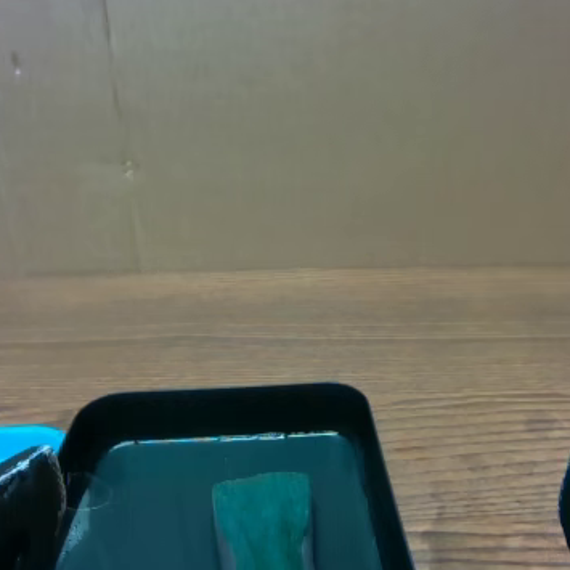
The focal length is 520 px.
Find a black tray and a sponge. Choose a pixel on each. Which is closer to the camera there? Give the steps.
Black tray: pixel (227, 403), depth: about 35.5 cm
Sponge: pixel (265, 519), depth: about 26.9 cm
Compare the depths: 26.9 < 35.5
Closer to the camera: sponge
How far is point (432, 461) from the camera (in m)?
0.35
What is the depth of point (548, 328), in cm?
50.8
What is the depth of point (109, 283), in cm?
60.5
